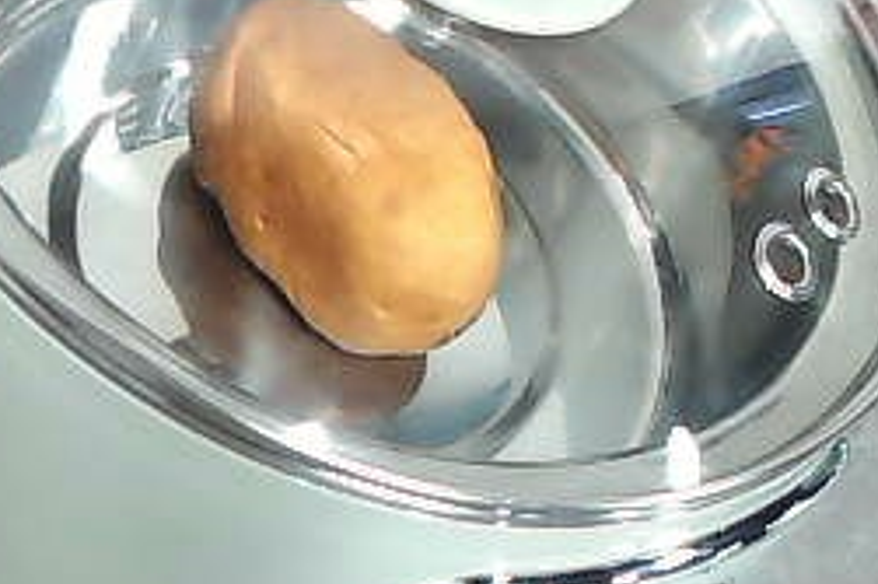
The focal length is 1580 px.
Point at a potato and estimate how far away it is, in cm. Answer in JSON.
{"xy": [348, 173], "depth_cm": 35.4}
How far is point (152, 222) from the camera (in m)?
0.40
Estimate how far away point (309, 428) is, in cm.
26.8
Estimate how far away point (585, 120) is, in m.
0.45
